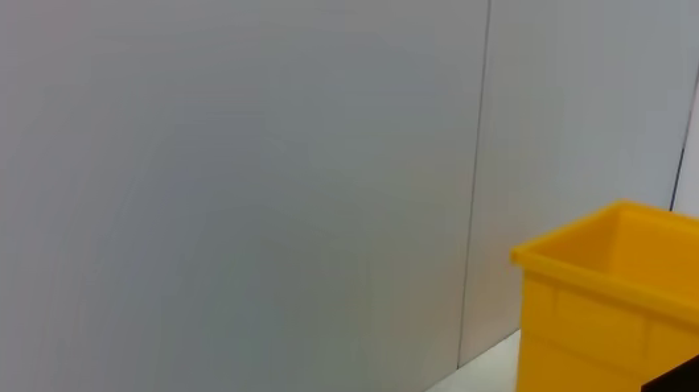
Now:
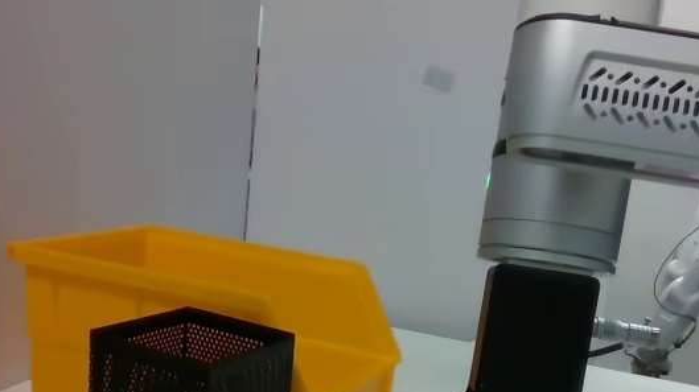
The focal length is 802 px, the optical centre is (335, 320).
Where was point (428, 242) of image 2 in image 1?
out of view
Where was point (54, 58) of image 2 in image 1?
[542, 38]
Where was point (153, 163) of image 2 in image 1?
[608, 116]
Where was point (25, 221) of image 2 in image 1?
[504, 205]
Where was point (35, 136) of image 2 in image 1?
[519, 122]
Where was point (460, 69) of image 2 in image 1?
out of view
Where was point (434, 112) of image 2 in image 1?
out of view
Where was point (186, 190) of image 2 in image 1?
[632, 135]
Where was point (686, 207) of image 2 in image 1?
out of view
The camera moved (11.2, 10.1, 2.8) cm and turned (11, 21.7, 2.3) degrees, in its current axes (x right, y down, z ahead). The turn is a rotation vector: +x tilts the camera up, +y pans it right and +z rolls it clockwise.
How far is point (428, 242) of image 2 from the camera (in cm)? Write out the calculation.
In image 1: out of view, so can't triangulate
Estimated depth ≈ 85.0 cm
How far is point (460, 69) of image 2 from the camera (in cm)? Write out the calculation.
In image 1: out of view, so can't triangulate
Estimated depth ≈ 80.4 cm
